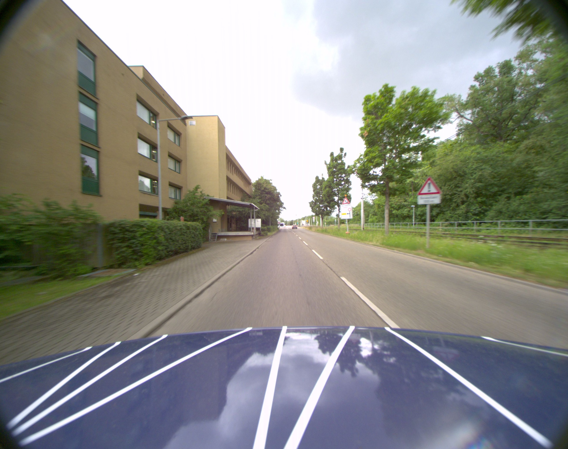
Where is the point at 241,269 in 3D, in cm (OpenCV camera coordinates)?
(-168, 165, 776)

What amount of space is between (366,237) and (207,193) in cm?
1682

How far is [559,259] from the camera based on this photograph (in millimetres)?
5772

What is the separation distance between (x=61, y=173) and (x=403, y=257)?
1641 centimetres

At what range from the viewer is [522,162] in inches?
923

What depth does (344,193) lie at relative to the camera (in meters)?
24.9

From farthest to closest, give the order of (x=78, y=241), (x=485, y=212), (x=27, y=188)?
(x=485, y=212) > (x=27, y=188) > (x=78, y=241)

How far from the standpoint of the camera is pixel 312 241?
18.5 m

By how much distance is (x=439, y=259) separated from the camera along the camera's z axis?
24.7 ft

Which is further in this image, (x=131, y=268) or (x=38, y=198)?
(x=38, y=198)

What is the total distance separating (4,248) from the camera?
6.80 metres

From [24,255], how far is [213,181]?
15746 mm

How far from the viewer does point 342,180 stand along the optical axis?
26.0 m

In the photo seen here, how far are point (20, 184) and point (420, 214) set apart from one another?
133 feet

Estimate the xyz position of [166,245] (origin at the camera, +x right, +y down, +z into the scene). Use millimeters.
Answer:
(-5389, 845, 9075)

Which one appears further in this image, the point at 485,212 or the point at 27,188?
the point at 485,212

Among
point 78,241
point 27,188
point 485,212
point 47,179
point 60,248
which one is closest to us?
point 60,248

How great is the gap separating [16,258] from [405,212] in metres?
42.4

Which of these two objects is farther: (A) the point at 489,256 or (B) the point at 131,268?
(B) the point at 131,268

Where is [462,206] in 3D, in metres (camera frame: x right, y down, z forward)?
(20.16, -2.29, 22.72)

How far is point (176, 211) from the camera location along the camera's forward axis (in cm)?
1890

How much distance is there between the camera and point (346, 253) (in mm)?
10581

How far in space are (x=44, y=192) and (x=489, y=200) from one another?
135ft
